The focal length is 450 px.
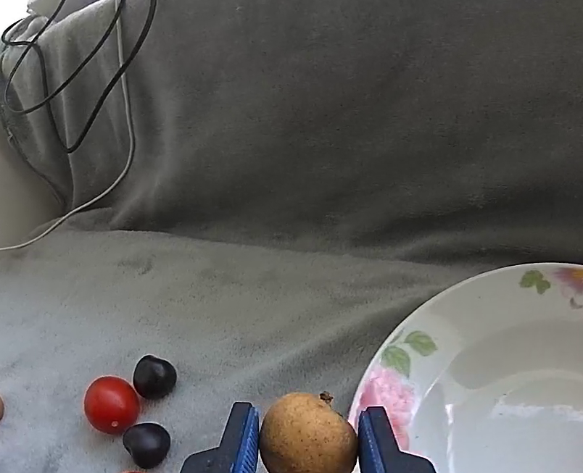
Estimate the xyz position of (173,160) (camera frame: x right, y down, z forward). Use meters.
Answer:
(-0.091, -0.061, 0.337)

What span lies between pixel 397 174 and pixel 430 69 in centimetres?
7.3

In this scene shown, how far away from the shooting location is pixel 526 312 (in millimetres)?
188

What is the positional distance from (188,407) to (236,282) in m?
0.09

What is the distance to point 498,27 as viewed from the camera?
183mm

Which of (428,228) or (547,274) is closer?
(547,274)

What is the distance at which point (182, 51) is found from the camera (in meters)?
0.27

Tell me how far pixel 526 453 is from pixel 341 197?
0.648ft

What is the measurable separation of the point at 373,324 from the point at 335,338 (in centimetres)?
2.1

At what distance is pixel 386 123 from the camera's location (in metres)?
0.25

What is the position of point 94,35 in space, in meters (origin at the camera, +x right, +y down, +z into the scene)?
(-0.148, -0.159, 0.294)

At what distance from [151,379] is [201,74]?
7.55 inches

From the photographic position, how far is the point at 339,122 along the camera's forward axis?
0.852ft

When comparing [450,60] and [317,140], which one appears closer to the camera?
[450,60]

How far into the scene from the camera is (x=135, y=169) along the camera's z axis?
382 millimetres

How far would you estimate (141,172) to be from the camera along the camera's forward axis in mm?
376

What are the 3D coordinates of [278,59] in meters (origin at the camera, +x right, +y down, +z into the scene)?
(-0.008, -0.105, 0.248)

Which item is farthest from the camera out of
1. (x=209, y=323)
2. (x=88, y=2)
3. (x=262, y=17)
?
(x=88, y=2)

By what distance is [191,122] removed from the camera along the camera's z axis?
306 mm

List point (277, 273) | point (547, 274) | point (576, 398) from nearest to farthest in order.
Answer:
point (576, 398) < point (547, 274) < point (277, 273)

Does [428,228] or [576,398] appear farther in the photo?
[428,228]

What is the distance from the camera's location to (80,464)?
0.675 feet

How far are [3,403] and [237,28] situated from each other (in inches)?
11.61
